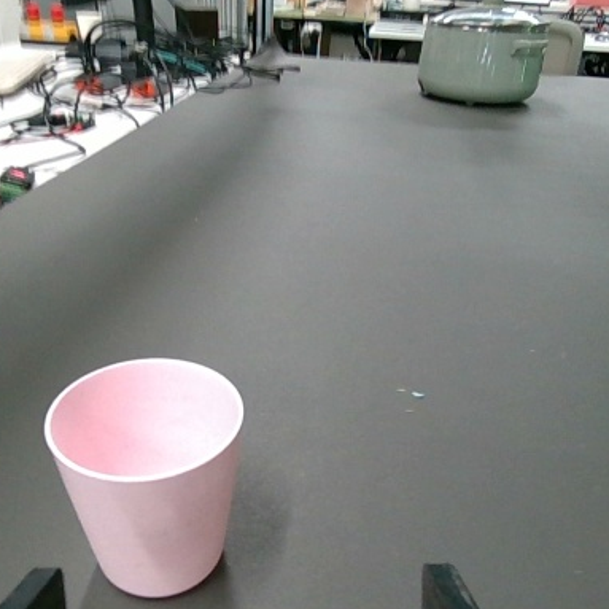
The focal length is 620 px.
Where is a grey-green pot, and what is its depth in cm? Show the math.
Location: (484, 59)
Edges: (424, 34), (544, 59)
Size in the image = sqrt((544 - 424)^2 + (59 - 34)^2) = 123 px
Real size ≈ 23.6 cm
Depth = focal length * real size / size in the image = 620 * 23.6 / 123 = 119.0 cm
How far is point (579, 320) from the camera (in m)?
0.494
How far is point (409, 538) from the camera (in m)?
0.300
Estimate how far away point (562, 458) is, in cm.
35.2
